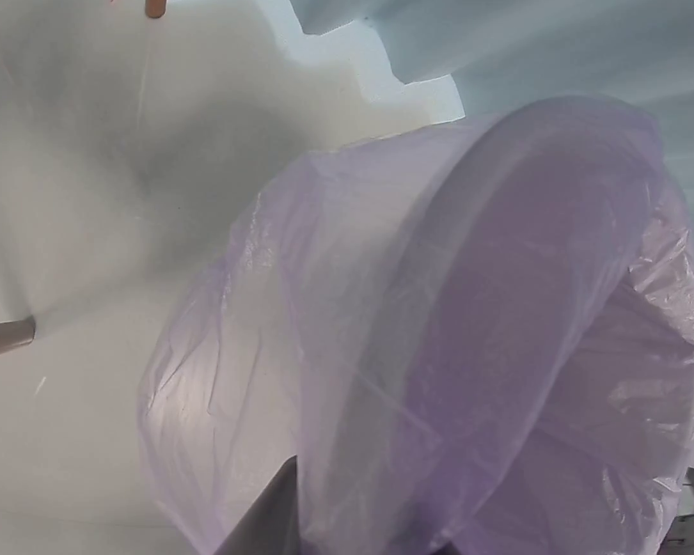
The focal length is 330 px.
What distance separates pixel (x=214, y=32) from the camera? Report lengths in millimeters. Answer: 362
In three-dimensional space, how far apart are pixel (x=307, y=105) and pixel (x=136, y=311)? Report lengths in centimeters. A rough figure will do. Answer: 36
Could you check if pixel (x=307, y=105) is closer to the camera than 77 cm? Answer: yes
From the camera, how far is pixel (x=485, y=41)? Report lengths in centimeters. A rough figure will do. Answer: 36
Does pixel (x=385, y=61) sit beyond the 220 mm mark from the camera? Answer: yes
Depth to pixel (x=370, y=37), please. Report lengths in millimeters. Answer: 490
